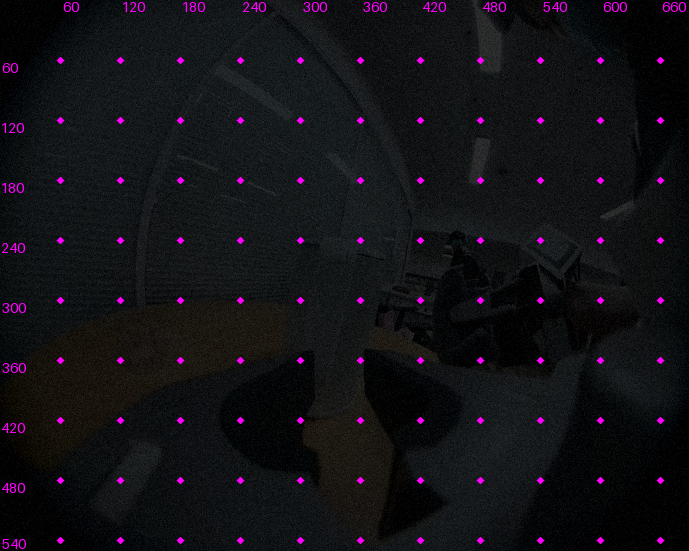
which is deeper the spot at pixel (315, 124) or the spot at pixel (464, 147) spot at pixel (464, 147)
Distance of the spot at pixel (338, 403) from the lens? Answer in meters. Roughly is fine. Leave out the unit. 0.2
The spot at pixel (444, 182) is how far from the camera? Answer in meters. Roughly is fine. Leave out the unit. 3.5
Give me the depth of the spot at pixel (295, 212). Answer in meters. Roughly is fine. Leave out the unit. 0.8
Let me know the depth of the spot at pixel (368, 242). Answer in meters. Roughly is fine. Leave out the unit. 1.7
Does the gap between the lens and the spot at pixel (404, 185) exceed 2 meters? yes
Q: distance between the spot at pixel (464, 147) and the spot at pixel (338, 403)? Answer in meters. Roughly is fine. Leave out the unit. 4.0
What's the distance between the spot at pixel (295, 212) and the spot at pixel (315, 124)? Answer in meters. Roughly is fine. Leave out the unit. 0.6
